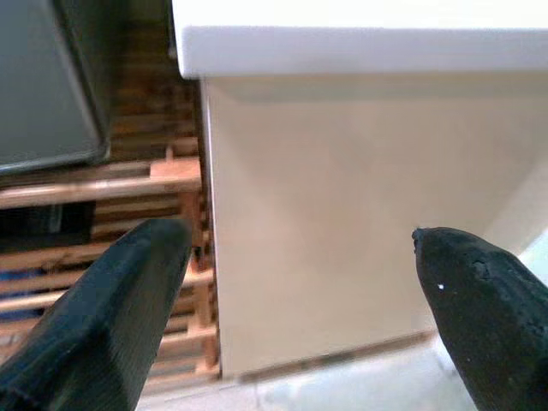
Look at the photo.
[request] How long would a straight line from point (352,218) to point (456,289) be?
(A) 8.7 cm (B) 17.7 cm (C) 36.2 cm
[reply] (C)
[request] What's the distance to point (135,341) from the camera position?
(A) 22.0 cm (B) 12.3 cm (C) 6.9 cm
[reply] (C)
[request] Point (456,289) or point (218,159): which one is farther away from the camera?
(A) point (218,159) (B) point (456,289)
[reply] (A)
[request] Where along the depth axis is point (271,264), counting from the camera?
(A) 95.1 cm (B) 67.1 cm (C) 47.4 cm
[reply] (C)
